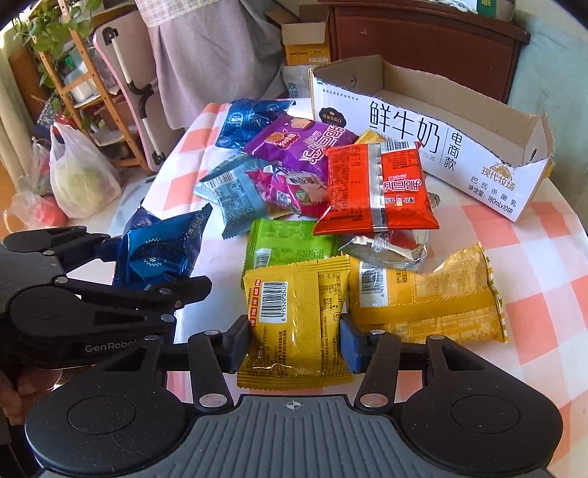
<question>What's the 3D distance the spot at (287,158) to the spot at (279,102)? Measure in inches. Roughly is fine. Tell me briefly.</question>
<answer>About 4 inches.</answer>
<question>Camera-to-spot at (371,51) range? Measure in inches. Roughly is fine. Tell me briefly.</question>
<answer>That's 19 inches.</answer>
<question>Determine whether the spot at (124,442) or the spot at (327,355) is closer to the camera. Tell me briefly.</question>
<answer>The spot at (124,442), it seems.</answer>
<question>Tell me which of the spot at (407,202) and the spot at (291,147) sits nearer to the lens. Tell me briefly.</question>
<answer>The spot at (407,202).</answer>
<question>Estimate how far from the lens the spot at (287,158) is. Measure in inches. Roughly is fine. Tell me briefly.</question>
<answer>Around 11 inches.</answer>
